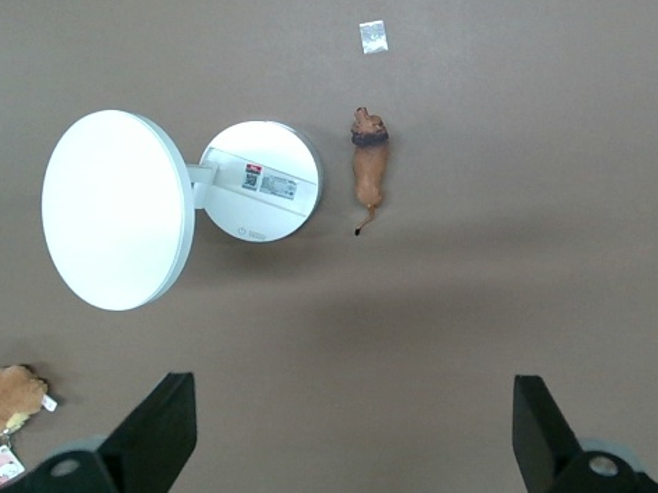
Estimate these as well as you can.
Would a move to the left bring the gripper in line with the white round-based stand at pixel (x=121, y=191)? (yes/no)

Yes

How big a vertical shift, in the end effector's frame, aims the gripper at the white round-based stand at pixel (x=121, y=191) (cm)? Roughly is fine.

up: 4

